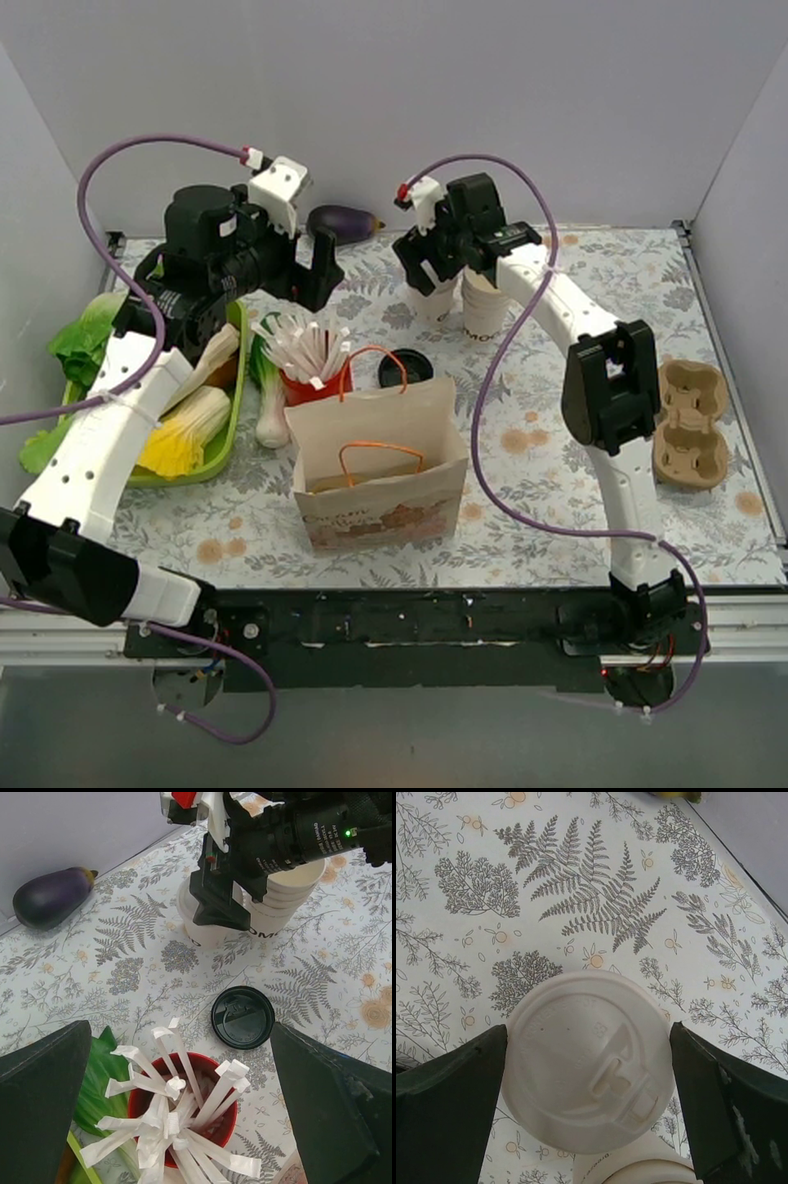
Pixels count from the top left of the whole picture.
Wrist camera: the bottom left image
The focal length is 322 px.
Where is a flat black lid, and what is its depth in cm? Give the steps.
Location: (243, 1016)
Edge pixels: (210, 1017), (274, 1017)
Span in the image = 274 - 210 = 64 px
True span ≈ 9.2 cm
Depth = focal length · true span / span in the image = 322 · 9.2 / 64 = 46.3 cm
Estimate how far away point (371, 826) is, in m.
0.225
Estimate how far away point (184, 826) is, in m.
0.619
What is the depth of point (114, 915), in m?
0.554
